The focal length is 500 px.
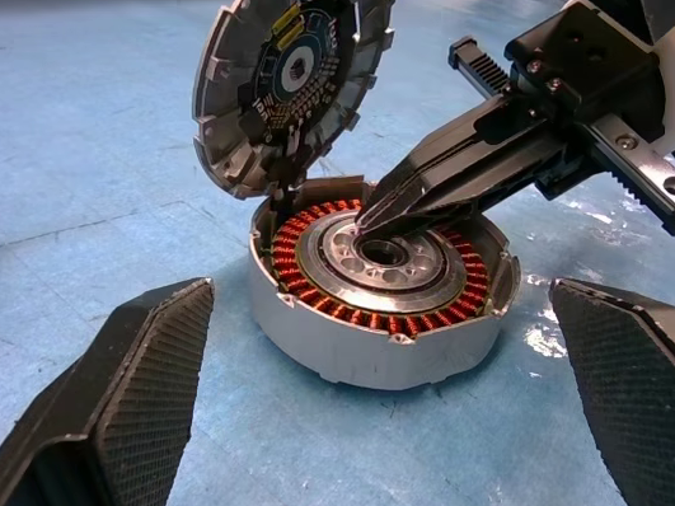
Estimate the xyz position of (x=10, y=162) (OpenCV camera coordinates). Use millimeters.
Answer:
(-161, -45, 245)

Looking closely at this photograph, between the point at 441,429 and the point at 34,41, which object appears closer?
the point at 441,429

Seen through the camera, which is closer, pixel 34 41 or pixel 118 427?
pixel 118 427

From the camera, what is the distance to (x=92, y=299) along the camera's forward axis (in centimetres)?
18.0

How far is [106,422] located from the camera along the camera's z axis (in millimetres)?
61

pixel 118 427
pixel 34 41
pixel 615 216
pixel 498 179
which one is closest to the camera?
pixel 118 427

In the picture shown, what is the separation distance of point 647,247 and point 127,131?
295mm

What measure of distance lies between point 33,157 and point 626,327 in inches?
10.67

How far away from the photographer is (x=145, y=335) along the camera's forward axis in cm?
7.4

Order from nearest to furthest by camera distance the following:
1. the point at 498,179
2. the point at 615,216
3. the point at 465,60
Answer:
the point at 498,179, the point at 465,60, the point at 615,216

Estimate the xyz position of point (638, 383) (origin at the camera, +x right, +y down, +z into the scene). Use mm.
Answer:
(46, 20, 76)

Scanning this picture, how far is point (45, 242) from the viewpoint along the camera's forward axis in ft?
0.658

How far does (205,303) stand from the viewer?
99 millimetres

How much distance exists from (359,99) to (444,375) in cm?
11.1

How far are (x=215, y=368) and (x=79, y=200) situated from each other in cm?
11.6

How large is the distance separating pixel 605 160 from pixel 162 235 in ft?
0.563

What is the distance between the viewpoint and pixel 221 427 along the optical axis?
14.9cm

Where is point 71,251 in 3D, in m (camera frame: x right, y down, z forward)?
(-0.106, -0.001, 0.199)

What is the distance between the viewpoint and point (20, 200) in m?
0.222

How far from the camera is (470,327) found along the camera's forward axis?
14.7 cm

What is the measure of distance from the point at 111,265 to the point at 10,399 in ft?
0.208

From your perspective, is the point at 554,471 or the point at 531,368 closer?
the point at 554,471

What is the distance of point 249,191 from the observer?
6.81 inches
